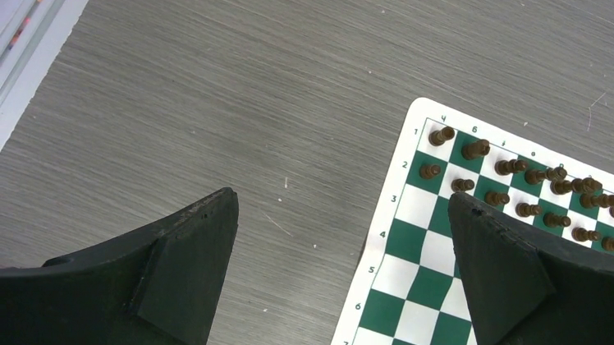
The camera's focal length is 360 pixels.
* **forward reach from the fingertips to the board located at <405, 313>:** 2 centimetres.
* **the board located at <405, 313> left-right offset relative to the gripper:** 6 centimetres right.
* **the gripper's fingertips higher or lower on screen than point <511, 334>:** Higher.
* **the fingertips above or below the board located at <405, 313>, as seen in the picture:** Above.
